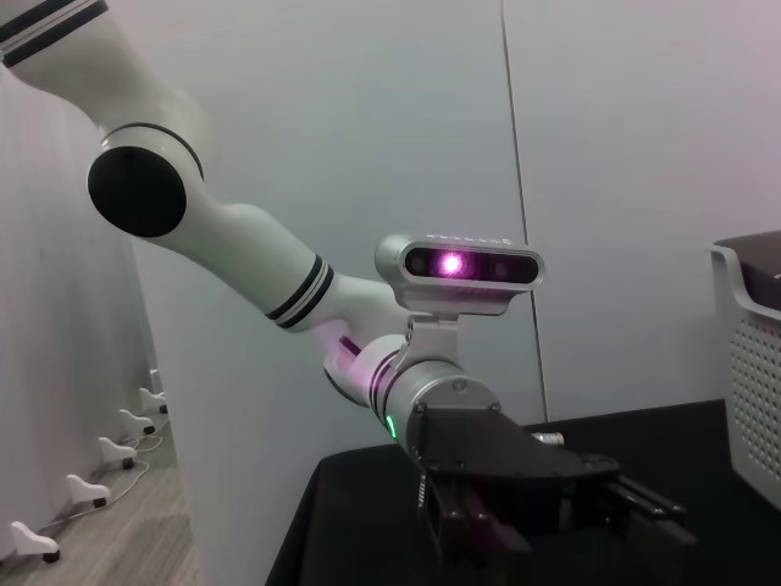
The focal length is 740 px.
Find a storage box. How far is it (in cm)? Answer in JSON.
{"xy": [749, 354], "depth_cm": 53.7}
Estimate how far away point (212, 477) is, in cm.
80.1
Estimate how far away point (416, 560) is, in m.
0.562
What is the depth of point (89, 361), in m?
2.984
